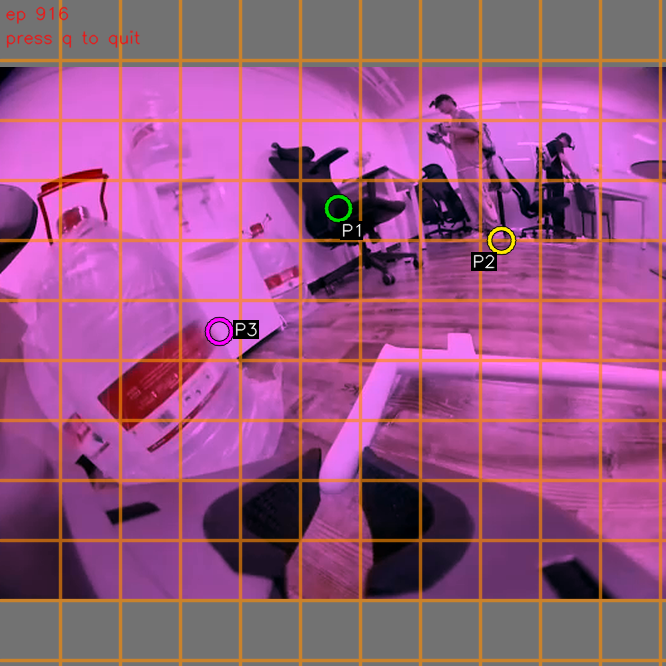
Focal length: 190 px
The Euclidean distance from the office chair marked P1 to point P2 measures 1.792 m.
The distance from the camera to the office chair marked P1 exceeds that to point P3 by 0.303 m.
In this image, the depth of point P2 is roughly 1.489 m.
